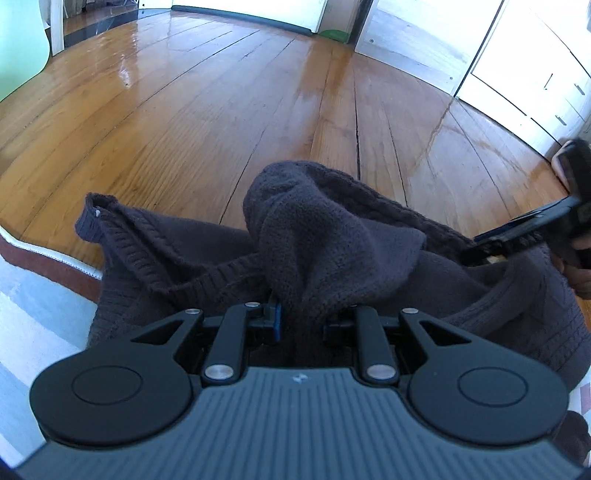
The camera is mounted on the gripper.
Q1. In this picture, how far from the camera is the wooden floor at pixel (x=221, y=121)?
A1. About 327 mm.

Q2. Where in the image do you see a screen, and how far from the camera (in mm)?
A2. No screen visible.

